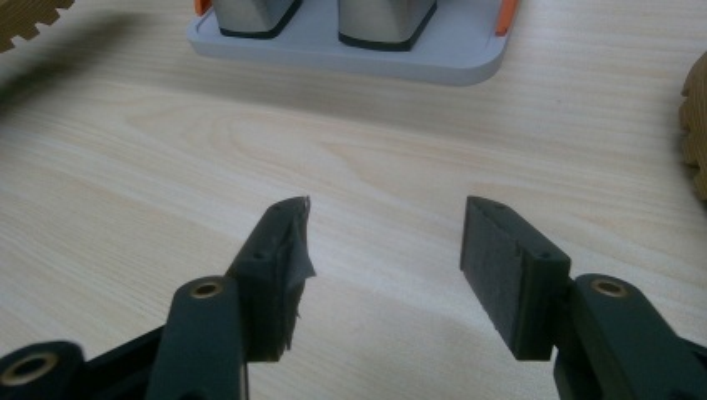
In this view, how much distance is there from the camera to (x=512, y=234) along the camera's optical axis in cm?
7.9

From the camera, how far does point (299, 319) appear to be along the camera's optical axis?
15.9cm

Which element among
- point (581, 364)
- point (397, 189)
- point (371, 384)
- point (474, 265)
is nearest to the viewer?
point (581, 364)

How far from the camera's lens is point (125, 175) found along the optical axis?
231mm

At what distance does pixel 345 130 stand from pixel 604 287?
0.524 ft

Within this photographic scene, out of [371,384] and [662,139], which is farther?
[662,139]

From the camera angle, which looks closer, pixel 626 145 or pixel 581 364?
pixel 581 364

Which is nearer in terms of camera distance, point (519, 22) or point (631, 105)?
point (631, 105)

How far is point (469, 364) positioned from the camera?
0.136 m

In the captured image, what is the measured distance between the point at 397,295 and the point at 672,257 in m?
0.107

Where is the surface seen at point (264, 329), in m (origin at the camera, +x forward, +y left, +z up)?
(0.073, 0.018, -0.026)

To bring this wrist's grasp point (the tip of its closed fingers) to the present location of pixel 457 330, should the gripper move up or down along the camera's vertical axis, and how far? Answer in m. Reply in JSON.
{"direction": "down", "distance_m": 0.045}

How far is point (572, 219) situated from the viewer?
0.505 ft

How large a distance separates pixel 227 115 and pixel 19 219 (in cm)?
14.9

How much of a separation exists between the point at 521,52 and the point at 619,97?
5.8 cm

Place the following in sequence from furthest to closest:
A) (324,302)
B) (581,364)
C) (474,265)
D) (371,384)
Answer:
(324,302) → (371,384) → (474,265) → (581,364)

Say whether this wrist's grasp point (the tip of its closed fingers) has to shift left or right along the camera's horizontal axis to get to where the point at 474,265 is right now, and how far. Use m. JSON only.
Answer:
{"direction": "right", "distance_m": 0.023}

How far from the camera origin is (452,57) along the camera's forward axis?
0.204 meters

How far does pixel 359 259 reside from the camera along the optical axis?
0.548 ft

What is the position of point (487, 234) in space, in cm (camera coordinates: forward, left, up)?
(8.8, -3.3, -0.8)

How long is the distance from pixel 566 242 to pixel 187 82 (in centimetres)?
26.3

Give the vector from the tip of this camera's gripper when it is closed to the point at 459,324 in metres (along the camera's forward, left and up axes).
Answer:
(0.031, -0.033, -0.043)

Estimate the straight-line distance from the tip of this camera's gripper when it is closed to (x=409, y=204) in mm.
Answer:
66

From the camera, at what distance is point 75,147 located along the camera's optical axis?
25.7 cm

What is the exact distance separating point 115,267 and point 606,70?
11.11 inches

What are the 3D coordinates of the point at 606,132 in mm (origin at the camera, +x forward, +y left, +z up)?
(171, -120, 32)

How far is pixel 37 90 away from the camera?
1.012ft
